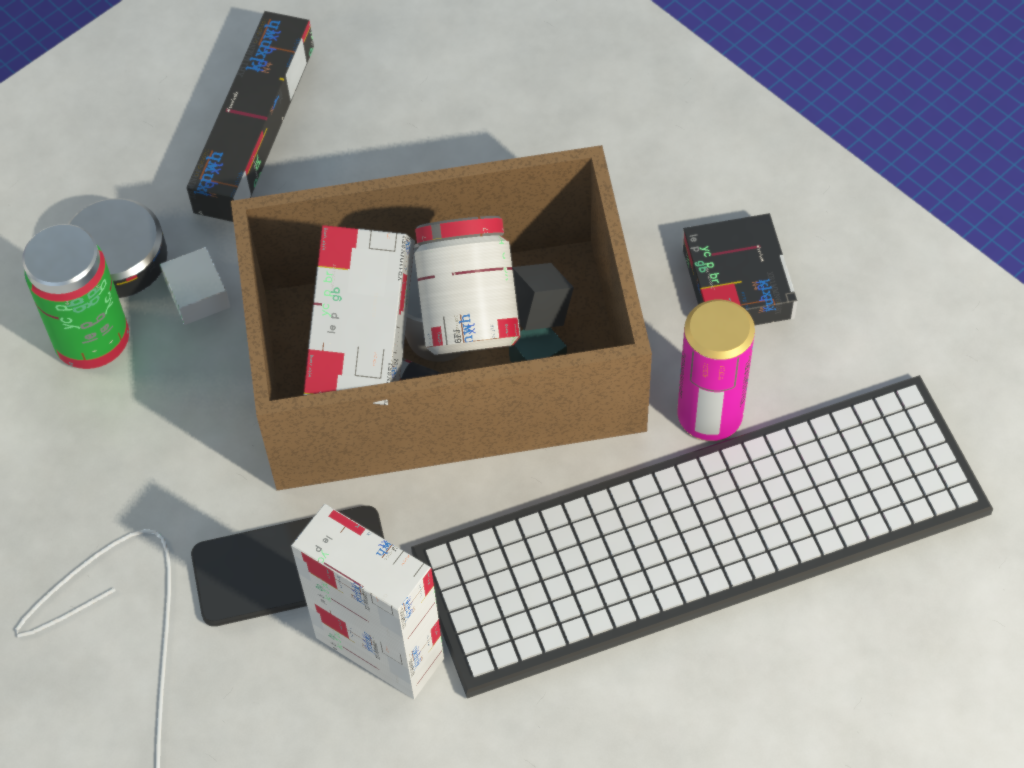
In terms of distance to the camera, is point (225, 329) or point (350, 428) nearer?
point (350, 428)

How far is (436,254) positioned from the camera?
61.00 inches

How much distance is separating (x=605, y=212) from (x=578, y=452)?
0.193m

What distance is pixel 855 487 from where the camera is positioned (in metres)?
1.601

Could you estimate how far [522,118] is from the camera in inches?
71.54

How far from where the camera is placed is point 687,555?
1.578m

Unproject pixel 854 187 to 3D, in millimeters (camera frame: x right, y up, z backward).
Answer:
(295, 169, -1769)

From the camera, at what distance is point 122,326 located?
168.1 centimetres

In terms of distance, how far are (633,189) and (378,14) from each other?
30.5 cm

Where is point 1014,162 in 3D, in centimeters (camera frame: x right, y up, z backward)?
(70.7, 31.2, -288.9)

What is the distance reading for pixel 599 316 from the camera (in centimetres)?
170.5

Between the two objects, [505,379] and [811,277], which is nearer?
[505,379]

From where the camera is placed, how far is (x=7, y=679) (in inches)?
61.27

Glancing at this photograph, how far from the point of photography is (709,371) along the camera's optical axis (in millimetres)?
1550

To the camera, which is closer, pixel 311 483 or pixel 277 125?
pixel 311 483

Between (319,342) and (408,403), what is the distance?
81 mm

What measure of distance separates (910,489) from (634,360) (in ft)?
0.800
